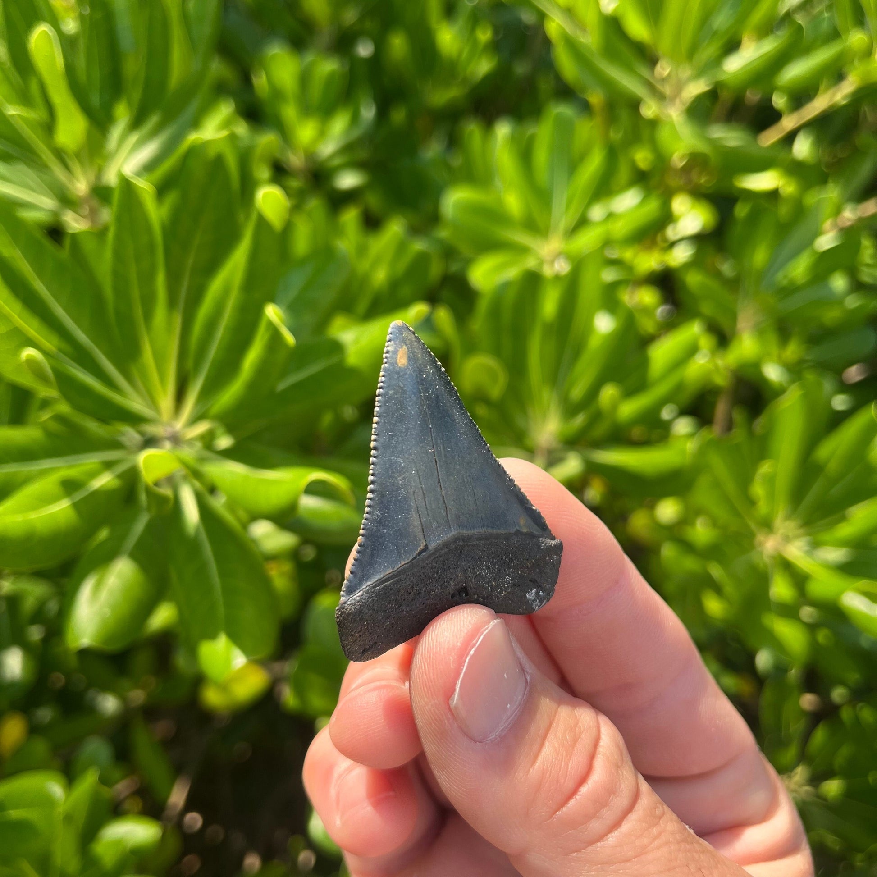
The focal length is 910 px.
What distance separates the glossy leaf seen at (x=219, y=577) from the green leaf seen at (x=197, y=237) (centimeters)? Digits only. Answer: 8.2
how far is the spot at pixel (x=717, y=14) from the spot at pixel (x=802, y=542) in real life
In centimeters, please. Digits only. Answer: 16.0
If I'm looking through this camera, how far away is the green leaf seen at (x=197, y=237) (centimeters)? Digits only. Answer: 22.1
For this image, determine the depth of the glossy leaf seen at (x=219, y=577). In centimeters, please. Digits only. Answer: 21.3
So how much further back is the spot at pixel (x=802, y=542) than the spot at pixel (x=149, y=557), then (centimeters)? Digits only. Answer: 6.1
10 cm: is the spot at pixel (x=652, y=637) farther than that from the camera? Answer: yes
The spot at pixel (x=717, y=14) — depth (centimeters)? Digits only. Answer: 27.0
